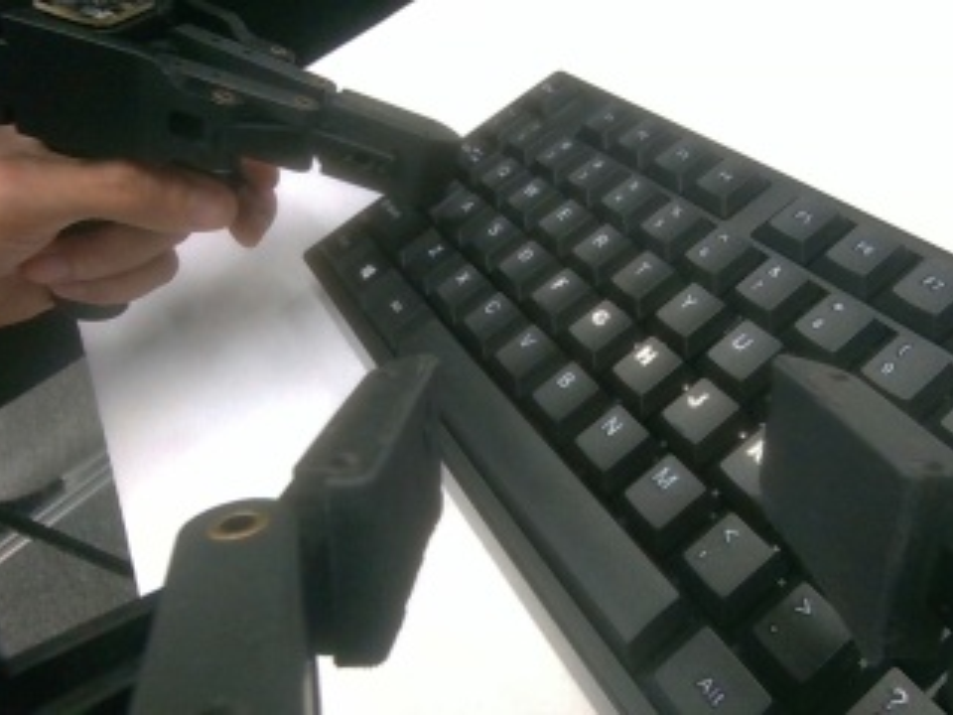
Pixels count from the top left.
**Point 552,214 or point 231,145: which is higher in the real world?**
point 231,145

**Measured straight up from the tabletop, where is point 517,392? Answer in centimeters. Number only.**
1.7

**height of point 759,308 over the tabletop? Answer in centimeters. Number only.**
2.2

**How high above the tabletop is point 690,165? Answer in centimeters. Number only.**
2.3

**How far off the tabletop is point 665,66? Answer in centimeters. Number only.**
0.0

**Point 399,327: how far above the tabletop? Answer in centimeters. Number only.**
1.7

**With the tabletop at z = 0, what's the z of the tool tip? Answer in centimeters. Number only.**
6.0

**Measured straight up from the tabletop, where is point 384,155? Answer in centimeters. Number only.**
5.1

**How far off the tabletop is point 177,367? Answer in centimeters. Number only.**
0.0

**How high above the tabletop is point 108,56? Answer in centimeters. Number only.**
10.4

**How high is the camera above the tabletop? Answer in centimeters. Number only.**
15.2

